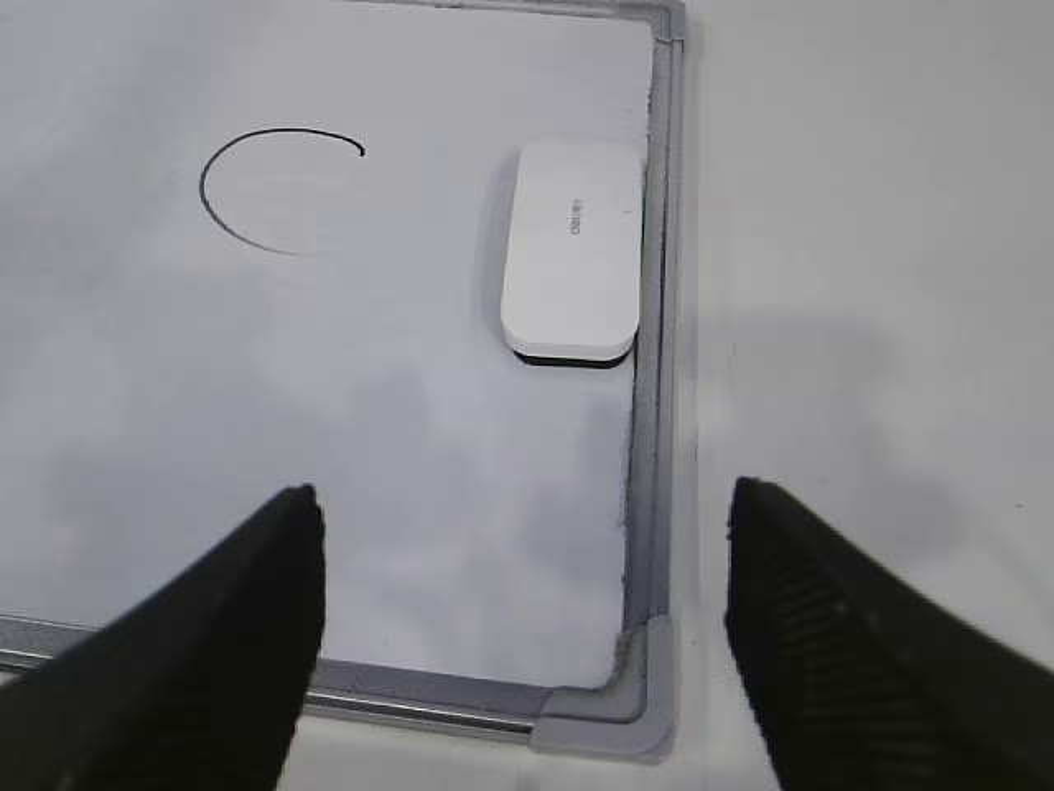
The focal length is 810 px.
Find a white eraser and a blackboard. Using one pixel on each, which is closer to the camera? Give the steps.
White eraser: at (573, 246), depth ≈ 38.3 cm
Blackboard: at (664, 200), depth ≈ 42.9 cm
Depths: 38.3 < 42.9
Answer: white eraser
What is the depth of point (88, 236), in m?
0.415
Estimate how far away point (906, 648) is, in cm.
7.6
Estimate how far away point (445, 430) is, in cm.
34.7
